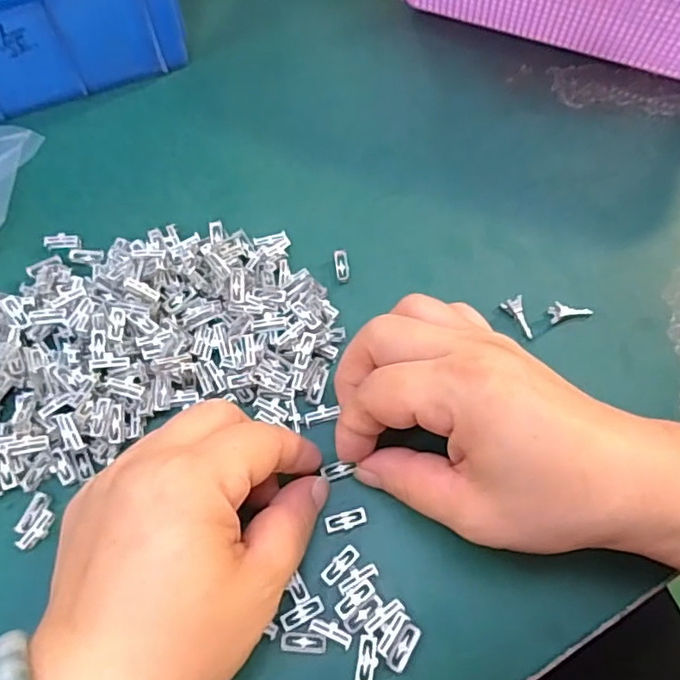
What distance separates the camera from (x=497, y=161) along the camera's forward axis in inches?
12.53

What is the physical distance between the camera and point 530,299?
0.281 m

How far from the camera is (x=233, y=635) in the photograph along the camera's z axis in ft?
0.581

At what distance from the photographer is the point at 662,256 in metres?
0.292

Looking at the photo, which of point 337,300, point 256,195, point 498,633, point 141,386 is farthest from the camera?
point 256,195

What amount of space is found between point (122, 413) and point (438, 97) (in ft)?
0.798

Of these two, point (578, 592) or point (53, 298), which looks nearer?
point (578, 592)

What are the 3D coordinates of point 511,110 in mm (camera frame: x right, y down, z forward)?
(98, -131, 335)

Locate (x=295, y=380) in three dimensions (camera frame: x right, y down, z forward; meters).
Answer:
(-0.020, 0.018, 0.258)

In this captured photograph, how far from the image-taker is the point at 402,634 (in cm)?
21.5

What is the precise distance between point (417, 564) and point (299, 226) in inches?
6.70

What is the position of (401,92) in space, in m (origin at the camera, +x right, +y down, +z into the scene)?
(0.035, -0.143, 0.340)

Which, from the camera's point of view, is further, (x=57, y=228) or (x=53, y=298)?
(x=57, y=228)

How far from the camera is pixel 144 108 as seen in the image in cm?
33.5

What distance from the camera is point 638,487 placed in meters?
0.187

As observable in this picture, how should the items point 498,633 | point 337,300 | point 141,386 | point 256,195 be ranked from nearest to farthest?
point 498,633 < point 141,386 < point 337,300 < point 256,195

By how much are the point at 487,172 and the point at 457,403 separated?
0.172m

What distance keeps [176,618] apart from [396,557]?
0.095 m

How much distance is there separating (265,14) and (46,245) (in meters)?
0.205

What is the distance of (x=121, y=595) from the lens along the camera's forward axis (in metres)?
0.166

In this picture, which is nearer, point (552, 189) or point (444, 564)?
point (444, 564)

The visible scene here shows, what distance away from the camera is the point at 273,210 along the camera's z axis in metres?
0.306

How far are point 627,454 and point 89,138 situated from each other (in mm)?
306
